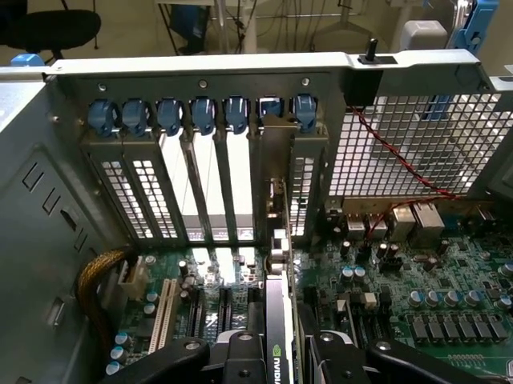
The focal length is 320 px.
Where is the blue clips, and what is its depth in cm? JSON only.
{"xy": [202, 112], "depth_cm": 18.3}
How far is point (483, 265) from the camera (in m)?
0.25
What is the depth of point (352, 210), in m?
0.26
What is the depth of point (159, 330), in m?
0.21
